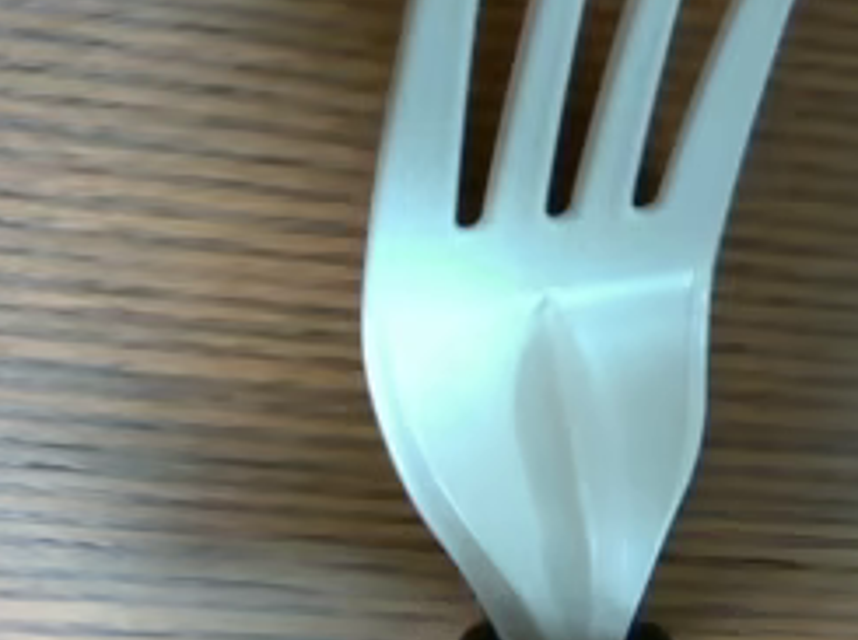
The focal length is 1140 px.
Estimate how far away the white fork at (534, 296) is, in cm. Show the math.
Physical size ≈ 2.7 cm
Opposite edges: (369, 255), (706, 339)
Size in pixels = √((706 - 369)² + (339 - 255)²) = 347 px
Depth = focal length · physical size / size in pixels = 1140 · 2.7 / 347 = 8.9 cm
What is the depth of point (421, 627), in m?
0.10
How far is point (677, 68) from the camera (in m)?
0.08
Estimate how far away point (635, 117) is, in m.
0.08
